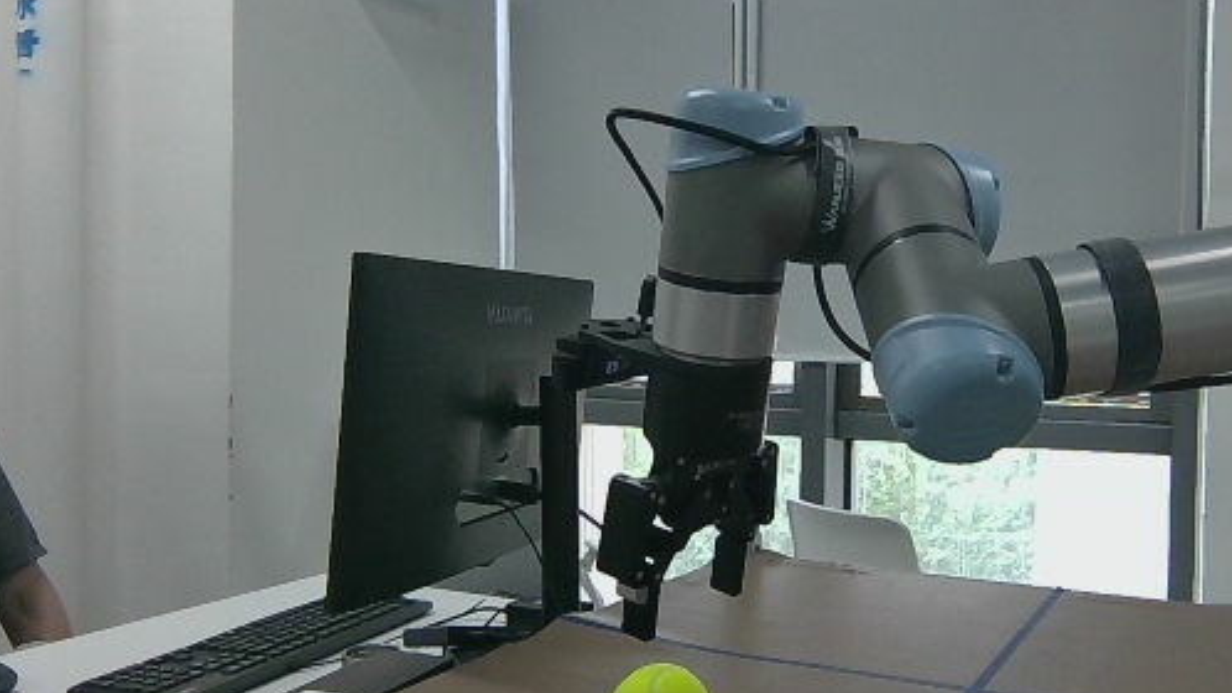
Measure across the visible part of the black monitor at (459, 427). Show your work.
True span: about 31.2 cm
Endpoints: (448, 577), (472, 268)
Apparent span = sqrt((472 - 448)^2 + (577 - 268)^2) = 310 px
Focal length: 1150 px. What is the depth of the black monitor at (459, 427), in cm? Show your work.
Depth = focal length * true span / apparent span = 1150 * 31.2 / 310 = 115.7 cm
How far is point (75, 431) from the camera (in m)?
2.31
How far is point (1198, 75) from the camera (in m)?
2.40
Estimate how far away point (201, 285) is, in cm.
223.2
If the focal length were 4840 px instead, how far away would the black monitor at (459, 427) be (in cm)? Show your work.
Depth = focal length * true span / apparent span = 4840 * 31.2 / 310 = 487.1 cm
